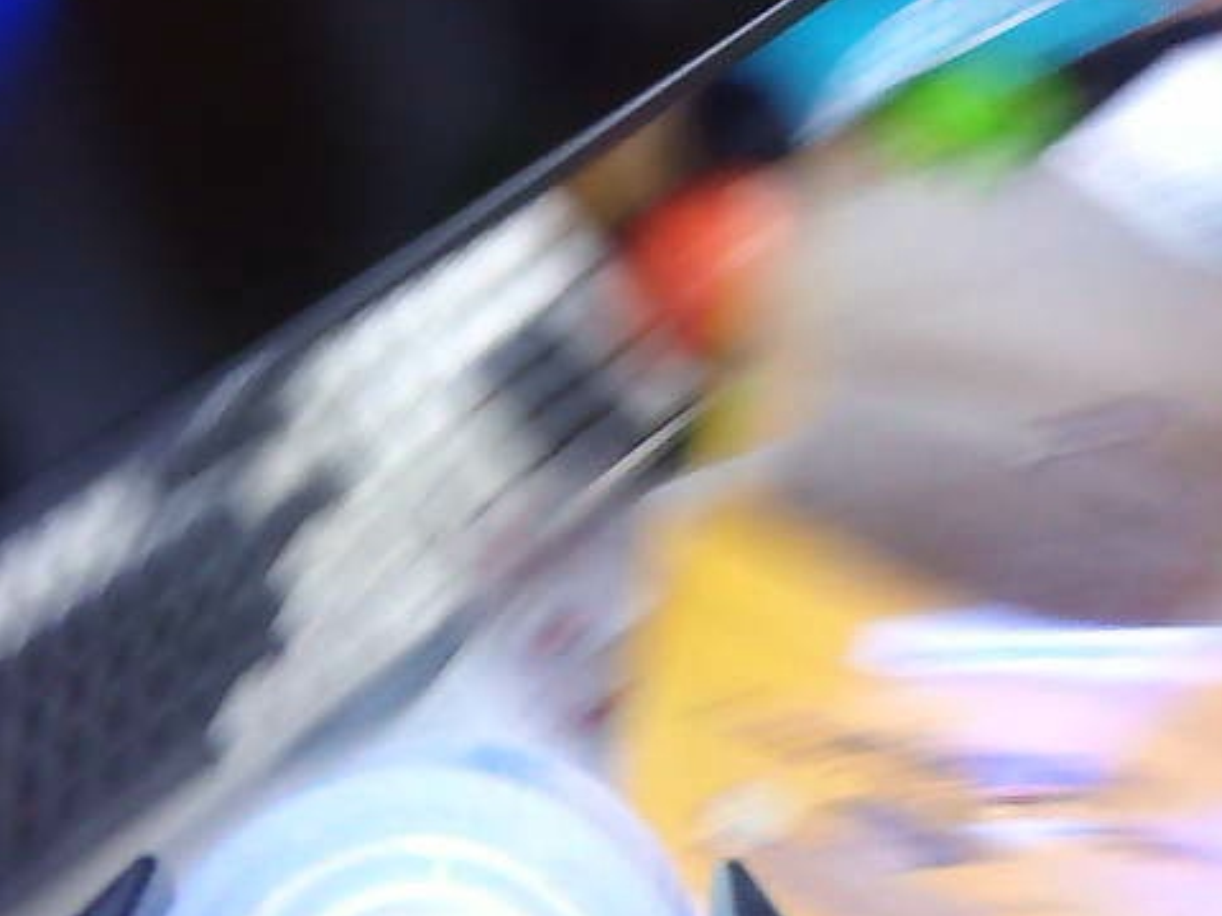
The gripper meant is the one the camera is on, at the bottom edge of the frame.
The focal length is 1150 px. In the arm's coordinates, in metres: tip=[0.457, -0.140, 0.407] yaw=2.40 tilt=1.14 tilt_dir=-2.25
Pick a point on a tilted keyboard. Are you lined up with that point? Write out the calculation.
Tilted keyboard: at (223, 618)
Where the gripper would land if it went straight down: (438, 881)
Error right in the image ≈ -0.169 m
Error up in the image ≈ 0.183 m
Image right, in the arm's axes = (cos(yaw), sin(yaw)) = (cos(2.40), sin(2.40)) = (-0.737, 0.675)
Image up, in the arm's axes = (-sin(yaw), cos(yaw)) = (-0.675, -0.737)
Move = error right × image right + error up × image up = -0.169 × (-0.737, 0.675) + 0.183 × (-0.675, -0.737) = (0.001, -0.249) m
Goal = tip + move = (0.457, -0.140) + (0.001, -0.249) = (0.458, -0.389) m
Distance to move = √(0.001² + (-0.249)²) = 0.249 m
Lined up (within 0.02 m)? 0.249 ≥ 0.02, so no
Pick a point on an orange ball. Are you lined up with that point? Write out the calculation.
Orange ball: at (695, 256)
Where the gripper would land if it went straight down: (438, 881)
Error right in the image ≈ 0.031 m
Error up in the image ≈ 0.312 m
Image right, in the arm's axes = (cos(yaw), sin(yaw)) = (cos(2.40), sin(2.40)) = (-0.737, 0.675)
Image up, in the arm's axes = (-sin(yaw), cos(yaw)) = (-0.675, -0.737)
Move = error right × image right + error up × image up = 0.031 × (-0.737, 0.675) + 0.312 × (-0.675, -0.737) = (-0.233, -0.209) m
Goal = tip + move = (0.457, -0.140) + (-0.233, -0.209) = (0.224, -0.349) m
Distance to move = √((-0.233)² + (-0.209)²) = 0.313 m
Lined up (within 0.02 m)? 0.313 ≥ 0.02, so no
